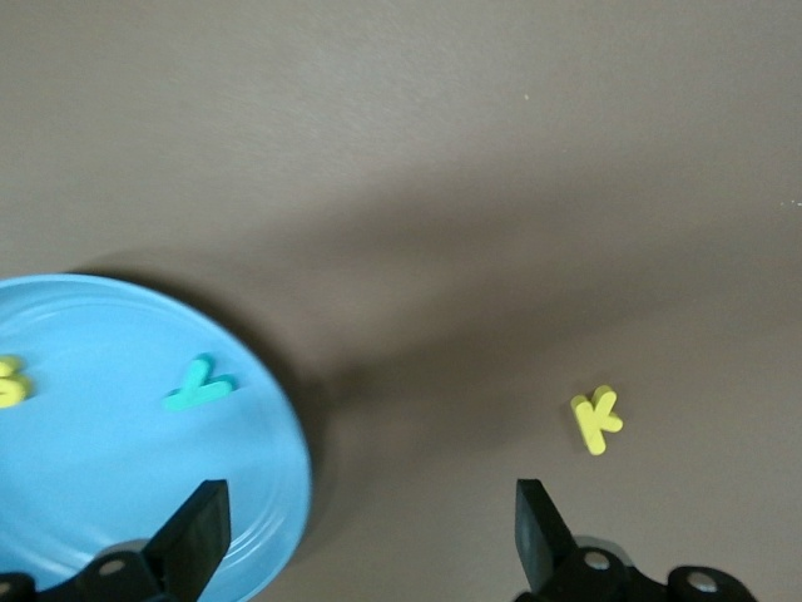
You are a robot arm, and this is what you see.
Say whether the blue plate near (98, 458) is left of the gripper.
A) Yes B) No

A

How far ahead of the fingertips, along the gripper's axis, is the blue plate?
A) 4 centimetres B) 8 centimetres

B

